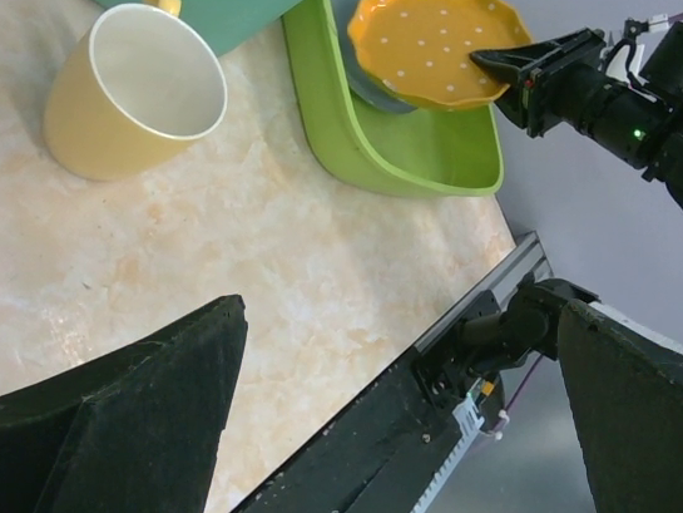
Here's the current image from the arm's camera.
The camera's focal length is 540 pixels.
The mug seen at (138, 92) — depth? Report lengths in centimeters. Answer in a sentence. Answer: In camera coordinates, the mug seen at (138, 92) has a depth of 36.8 cm.
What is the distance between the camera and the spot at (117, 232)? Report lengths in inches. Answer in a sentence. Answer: The spot at (117, 232) sits 14.9 in from the camera.
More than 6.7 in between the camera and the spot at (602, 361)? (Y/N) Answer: N
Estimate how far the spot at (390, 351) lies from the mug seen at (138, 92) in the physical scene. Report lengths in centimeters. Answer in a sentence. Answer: The estimated distance from the spot at (390, 351) to the mug seen at (138, 92) is 31.9 cm.
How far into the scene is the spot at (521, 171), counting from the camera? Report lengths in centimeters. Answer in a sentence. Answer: The camera is separated from the spot at (521, 171) by 83.0 cm.
